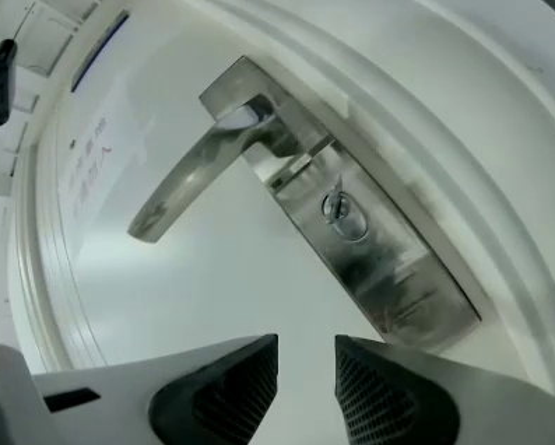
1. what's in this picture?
a gripper with two black ridged fingertips is in front of a white door that has a shiny metal lever handle and a keyhole on a metal plate.
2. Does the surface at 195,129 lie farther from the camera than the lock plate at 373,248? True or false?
true
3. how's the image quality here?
it's a bit soft and grainy, with a wide-angle curve to it, but bright enough to see things.
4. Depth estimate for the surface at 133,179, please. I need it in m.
~0.258 m
